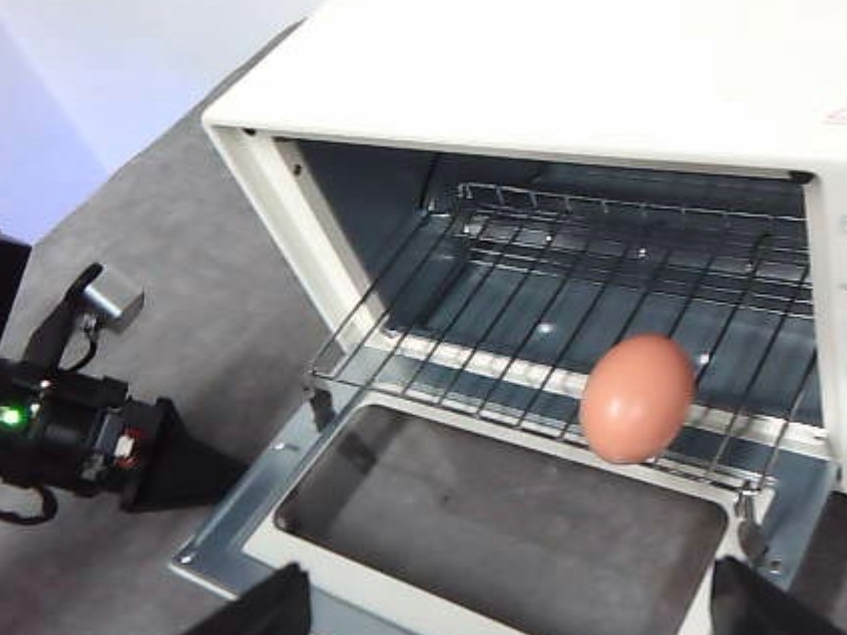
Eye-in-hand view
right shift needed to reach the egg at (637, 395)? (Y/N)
Y.

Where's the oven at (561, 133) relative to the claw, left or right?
Confirmed: right.

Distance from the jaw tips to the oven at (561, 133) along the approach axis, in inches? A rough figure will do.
9 inches forward.

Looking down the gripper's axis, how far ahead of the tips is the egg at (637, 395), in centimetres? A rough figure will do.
Approximately 23 centimetres.

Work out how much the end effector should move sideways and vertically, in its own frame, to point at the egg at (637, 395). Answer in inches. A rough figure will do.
It's 2 inches right and 3 inches down in the gripper's frame.

